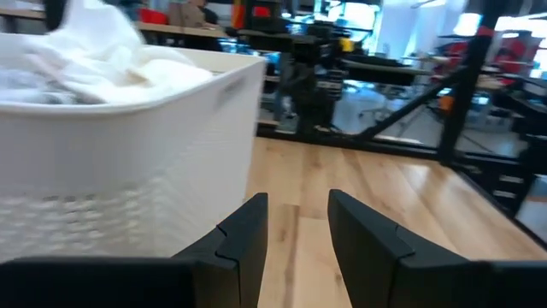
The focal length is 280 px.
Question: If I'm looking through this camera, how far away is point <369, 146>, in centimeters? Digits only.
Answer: 67.2

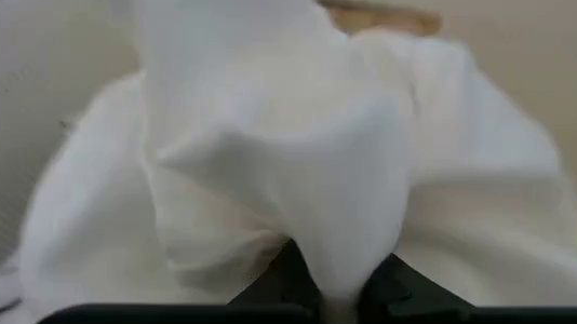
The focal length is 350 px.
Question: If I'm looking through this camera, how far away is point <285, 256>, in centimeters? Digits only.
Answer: 7.7

